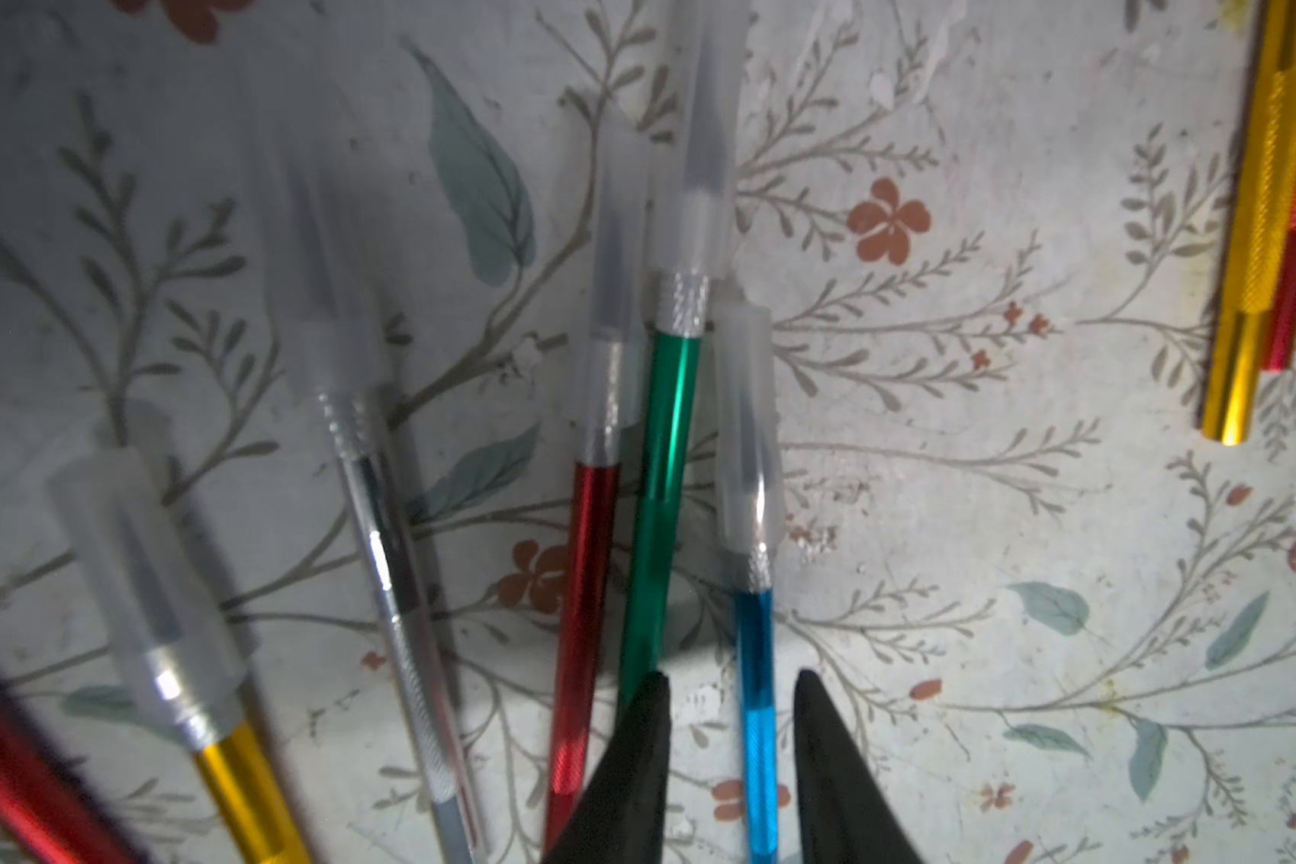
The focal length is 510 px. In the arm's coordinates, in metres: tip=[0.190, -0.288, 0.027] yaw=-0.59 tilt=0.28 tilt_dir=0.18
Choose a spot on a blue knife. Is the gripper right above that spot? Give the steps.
Blue knife: pixel (757, 663)
Spot straight below the gripper: (715, 656)
Gap right in the picture ≈ 0.008 m
Gap up in the picture ≈ 0.003 m
Picture right, in the arm's axes = (cos(yaw), sin(yaw)) = (cos(-0.59), sin(-0.59)) = (0.831, -0.556)
Picture up, in the arm's axes = (-sin(yaw), cos(yaw)) = (0.556, 0.831)
Move = gap right × picture right + gap up × picture up = 0.008 × (0.831, -0.556) + 0.003 × (0.556, 0.831) = (0.008, -0.002) m
New position = tip + move = (0.190, -0.288) + (0.008, -0.002) = (0.198, -0.290) m
Length of the move = √(0.008² + (-0.002)²) = 0.008 m
Lined up (within 0.02 m)? 0.008 < 0.02, so yes
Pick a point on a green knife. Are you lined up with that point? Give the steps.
Green knife: pixel (664, 487)
Spot straight below the gripper: (715, 656)
Gap right in the picture ≈ -0.010 m
Gap up in the picture ≈ 0.039 m
Picture right, in the arm's axes = (cos(yaw), sin(yaw)) = (cos(-0.59), sin(-0.59)) = (0.831, -0.556)
Picture up, in the arm's axes = (-sin(yaw), cos(yaw)) = (0.556, 0.831)
Move = gap right × picture right + gap up × picture up = -0.010 × (0.831, -0.556) + 0.039 × (0.556, 0.831) = (0.013, 0.038) m
New position = tip + move = (0.190, -0.288) + (0.013, 0.038) = (0.203, -0.250) m
Length of the move = √(0.013² + 0.038²) = 0.040 m
Lined up (within 0.02 m)? 0.040 ≥ 0.02, so no
